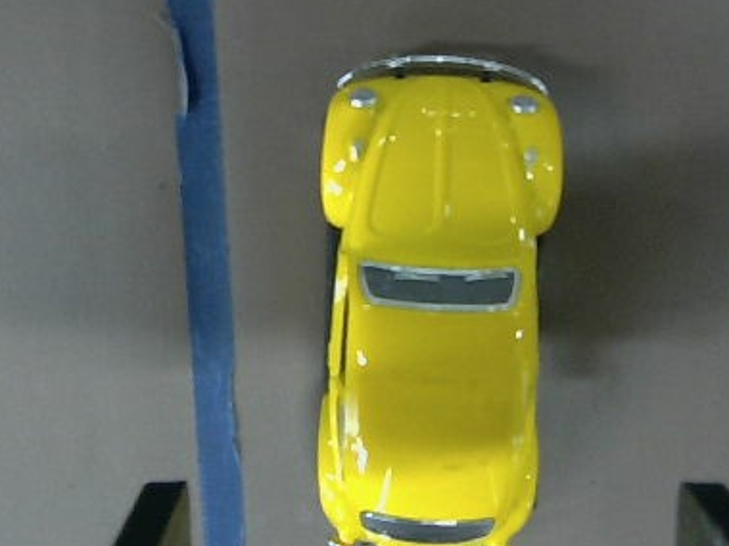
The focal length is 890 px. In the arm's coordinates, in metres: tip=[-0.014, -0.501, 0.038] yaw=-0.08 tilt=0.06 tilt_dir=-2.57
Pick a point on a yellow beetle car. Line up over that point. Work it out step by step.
Yellow beetle car: pixel (442, 152)
Spot straight below the gripper: (428, 489)
Offset right in the image ≈ 0.004 m
Offset up in the image ≈ 0.064 m
Image right, in the arm's axes = (cos(yaw), sin(yaw)) = (cos(-0.08), sin(-0.08)) = (0.997, -0.080)
Image up, in the arm's axes = (-sin(yaw), cos(yaw)) = (0.080, 0.997)
Move = offset right × image right + offset up × image up = 0.004 × (0.997, -0.080) + 0.064 × (0.080, 0.997) = (0.009, 0.063) m
Goal = tip + move = (-0.014, -0.501) + (0.009, 0.063) = (-0.005, -0.438) m
Distance to move = √(0.009² + 0.063²) = 0.064 m
Lined up to begin with (within 0.02 m)? 0.064 ≥ 0.02, so no
